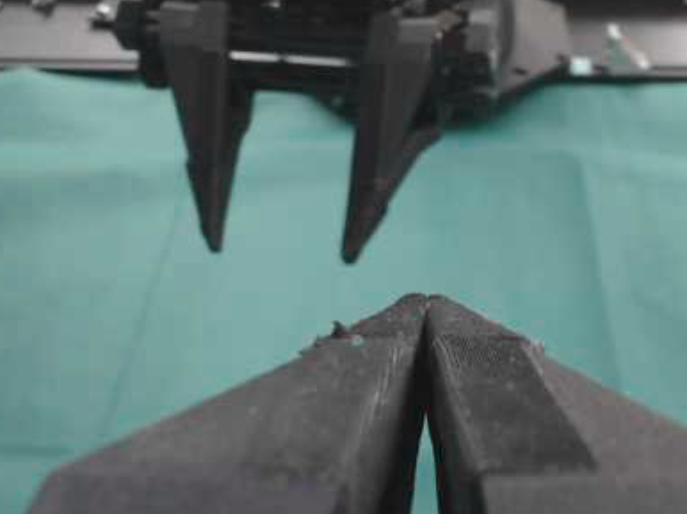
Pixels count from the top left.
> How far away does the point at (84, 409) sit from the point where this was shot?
478 mm.
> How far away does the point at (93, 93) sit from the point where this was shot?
668 mm.
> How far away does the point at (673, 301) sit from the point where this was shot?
519 mm.
